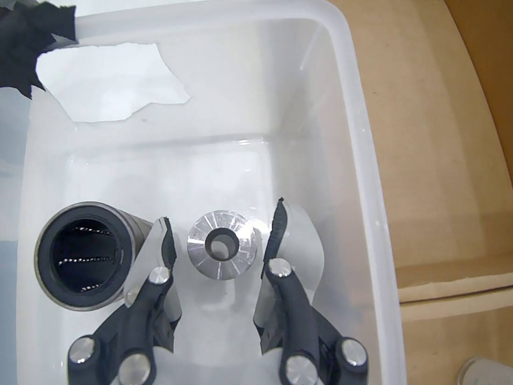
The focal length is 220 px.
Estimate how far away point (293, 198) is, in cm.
15.2
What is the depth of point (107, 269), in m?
0.129
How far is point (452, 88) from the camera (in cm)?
18.5
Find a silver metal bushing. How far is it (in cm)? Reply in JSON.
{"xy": [221, 240], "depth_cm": 11.7}
